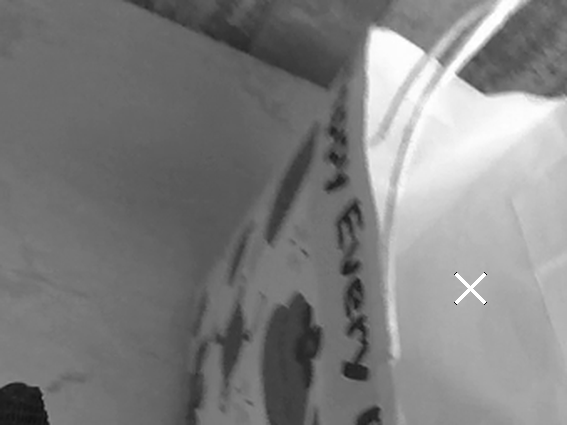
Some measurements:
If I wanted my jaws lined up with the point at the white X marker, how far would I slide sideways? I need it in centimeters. From here, 7.1 centimeters right.
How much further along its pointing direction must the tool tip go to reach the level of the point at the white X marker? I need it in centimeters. About 22.6 centimeters along the axis.
